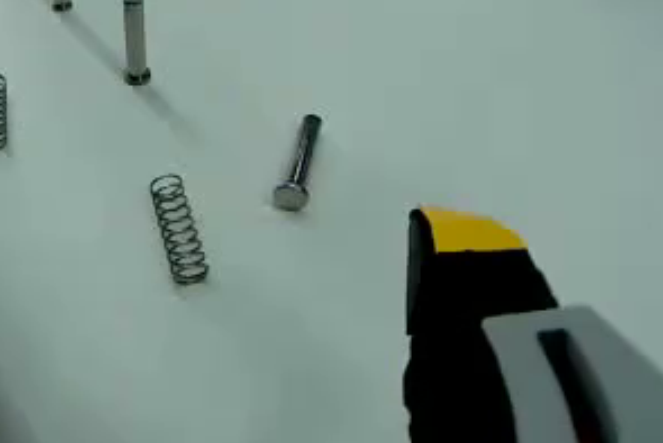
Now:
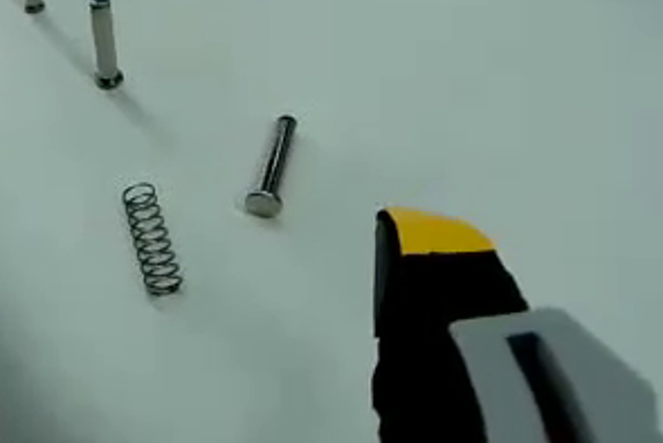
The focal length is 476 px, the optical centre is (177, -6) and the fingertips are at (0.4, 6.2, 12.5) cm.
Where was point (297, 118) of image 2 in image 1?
[322, 117]
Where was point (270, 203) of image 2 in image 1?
[298, 196]
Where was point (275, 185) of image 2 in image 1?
[302, 180]
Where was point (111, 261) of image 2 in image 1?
[135, 252]
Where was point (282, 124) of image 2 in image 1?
[307, 123]
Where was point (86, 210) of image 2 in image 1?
[111, 202]
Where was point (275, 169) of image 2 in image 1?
[302, 165]
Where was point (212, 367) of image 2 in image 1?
[236, 358]
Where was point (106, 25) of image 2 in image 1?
[138, 23]
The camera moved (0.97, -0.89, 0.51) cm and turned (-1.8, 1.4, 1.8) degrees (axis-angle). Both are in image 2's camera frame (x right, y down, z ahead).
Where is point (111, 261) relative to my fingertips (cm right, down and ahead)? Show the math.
Same point in image 1: (135, 252)
Lens distortion: too large to triangulate
Depth by eye: about 17.7 cm
Right of the camera: about -2.8 cm
Down from the camera: about 11.3 cm
From the fingertips = (right, down, depth) - fingertips = (-2.8, 11.3, 17.7) - (0.4, 6.2, 12.5) = (-3.2, 5.1, 5.2) cm
Is that point where the fingertips would close? no
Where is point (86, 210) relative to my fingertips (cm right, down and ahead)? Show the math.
Same point in image 1: (111, 202)
Lens distortion: too large to triangulate
Depth by eye: about 20.1 cm
Right of the camera: about -4.2 cm
Down from the camera: about 10.0 cm
From the fingertips = (right, down, depth) - fingertips = (-4.2, 10.0, 20.1) - (0.4, 6.2, 12.5) = (-4.6, 3.8, 7.6) cm
Is that point where the fingertips would close? no
